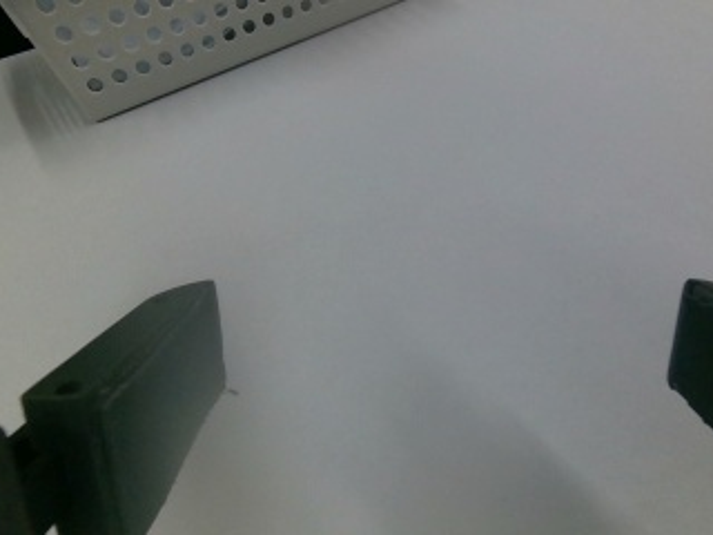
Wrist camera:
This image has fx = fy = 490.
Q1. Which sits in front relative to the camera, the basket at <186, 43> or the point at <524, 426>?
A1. the point at <524, 426>

